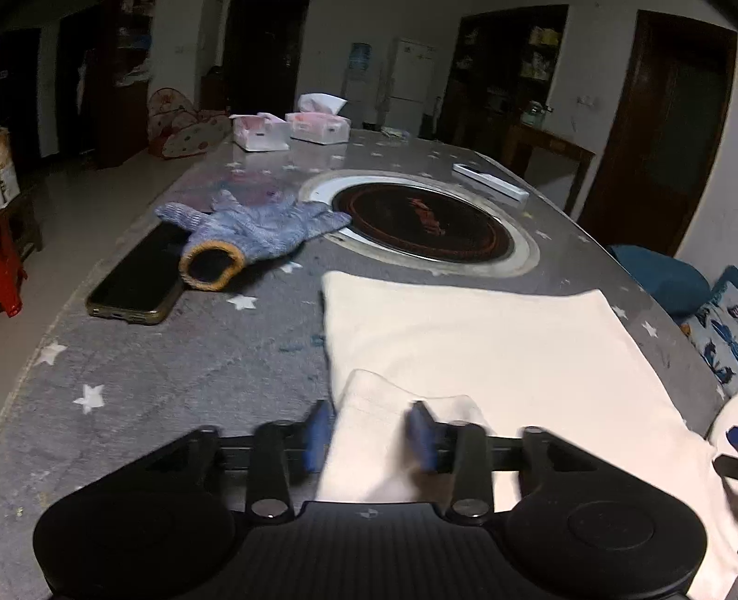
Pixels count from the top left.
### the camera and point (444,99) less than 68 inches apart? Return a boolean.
false

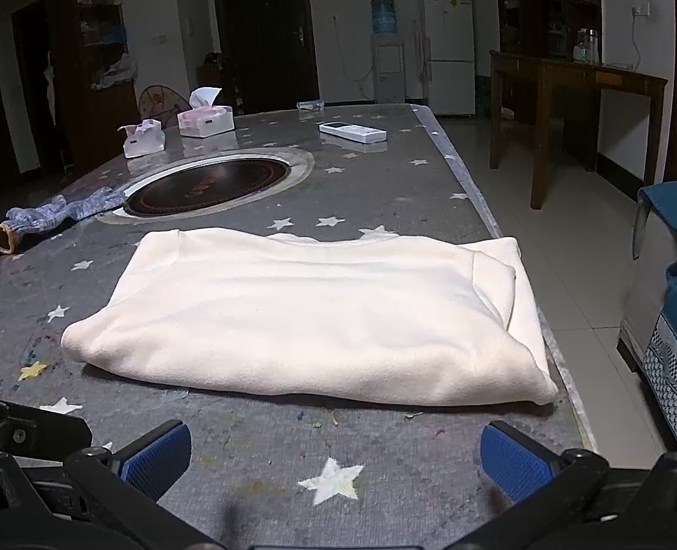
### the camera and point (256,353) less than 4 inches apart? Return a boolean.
false

